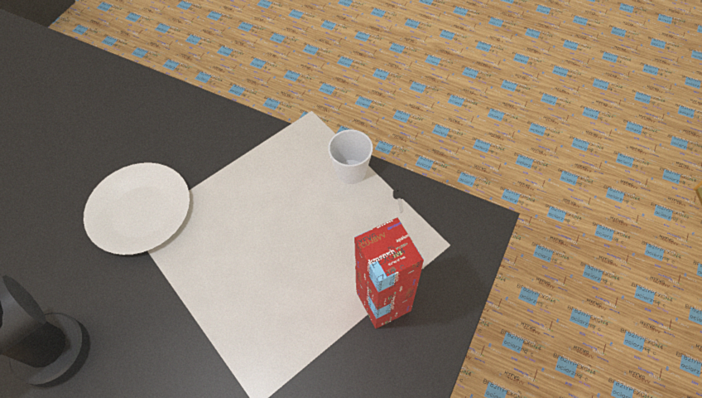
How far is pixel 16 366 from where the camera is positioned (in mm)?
811

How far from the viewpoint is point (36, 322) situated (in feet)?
2.321

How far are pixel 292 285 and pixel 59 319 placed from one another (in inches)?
14.93

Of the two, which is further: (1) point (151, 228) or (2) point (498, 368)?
(2) point (498, 368)

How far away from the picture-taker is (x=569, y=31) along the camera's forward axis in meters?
2.111

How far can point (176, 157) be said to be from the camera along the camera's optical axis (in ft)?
3.425

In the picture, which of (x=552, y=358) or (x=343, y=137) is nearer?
(x=343, y=137)

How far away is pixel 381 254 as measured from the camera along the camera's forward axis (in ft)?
2.279

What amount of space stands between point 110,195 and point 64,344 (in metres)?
0.289

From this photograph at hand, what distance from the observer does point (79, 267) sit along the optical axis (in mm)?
930

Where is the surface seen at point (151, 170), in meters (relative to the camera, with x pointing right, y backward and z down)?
(-0.386, -1.009, -0.055)

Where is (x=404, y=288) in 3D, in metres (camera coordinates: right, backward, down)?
(0.077, -0.753, 0.128)

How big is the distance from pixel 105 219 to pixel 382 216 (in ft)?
1.682

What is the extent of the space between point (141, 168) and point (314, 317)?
17.63 inches

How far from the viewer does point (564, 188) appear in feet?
5.725

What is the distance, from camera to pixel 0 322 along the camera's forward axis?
2.215ft

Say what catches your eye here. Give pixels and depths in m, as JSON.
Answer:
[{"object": "plate", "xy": [136, 208], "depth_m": 0.983}, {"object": "box", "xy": [387, 271], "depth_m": 0.682}]

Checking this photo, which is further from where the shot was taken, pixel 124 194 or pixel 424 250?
pixel 124 194
